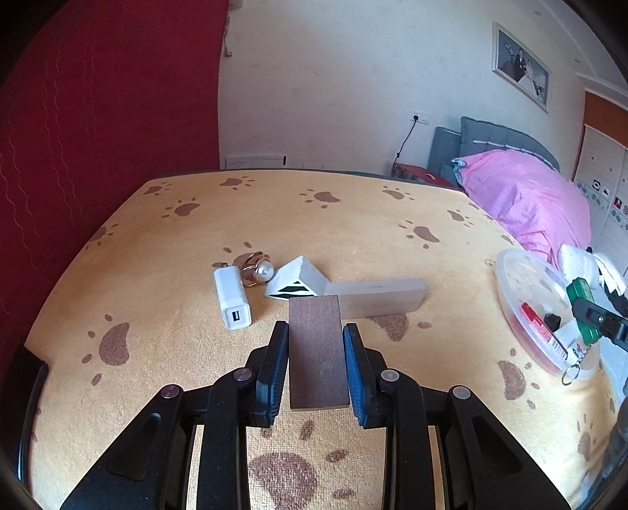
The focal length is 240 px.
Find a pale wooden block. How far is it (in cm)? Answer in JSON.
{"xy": [397, 294], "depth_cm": 19.3}
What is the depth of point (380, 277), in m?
0.245
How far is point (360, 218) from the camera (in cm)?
33.5
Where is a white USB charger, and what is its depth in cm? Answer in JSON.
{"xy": [234, 305], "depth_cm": 16.4}
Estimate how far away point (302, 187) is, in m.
0.400
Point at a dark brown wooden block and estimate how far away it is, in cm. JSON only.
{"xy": [314, 340], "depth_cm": 11.5}
